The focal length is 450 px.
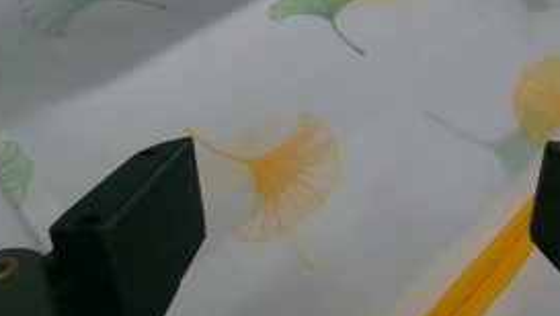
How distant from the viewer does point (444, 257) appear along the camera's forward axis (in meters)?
0.146

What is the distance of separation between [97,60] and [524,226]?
18.7 centimetres

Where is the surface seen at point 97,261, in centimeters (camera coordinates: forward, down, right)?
(7.3, 1.6, -2.8)

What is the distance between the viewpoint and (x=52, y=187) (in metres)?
0.167

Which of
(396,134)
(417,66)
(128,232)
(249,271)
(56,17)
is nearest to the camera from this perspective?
(128,232)

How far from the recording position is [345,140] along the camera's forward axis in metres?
0.175

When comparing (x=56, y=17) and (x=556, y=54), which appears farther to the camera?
(x=56, y=17)

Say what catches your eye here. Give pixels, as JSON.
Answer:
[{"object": "zipper", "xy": [520, 228]}]

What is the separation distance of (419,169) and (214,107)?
0.086 m

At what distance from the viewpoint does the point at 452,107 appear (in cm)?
18.4

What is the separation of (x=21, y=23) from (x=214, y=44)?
0.088m

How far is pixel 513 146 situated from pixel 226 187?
116 mm

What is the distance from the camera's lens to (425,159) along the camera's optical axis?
0.556 feet

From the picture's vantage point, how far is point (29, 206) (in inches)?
6.43

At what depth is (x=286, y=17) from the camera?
0.723 feet

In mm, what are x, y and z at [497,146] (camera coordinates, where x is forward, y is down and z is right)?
(172, -5, 89)

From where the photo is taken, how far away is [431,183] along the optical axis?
163 millimetres

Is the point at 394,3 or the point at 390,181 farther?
the point at 394,3
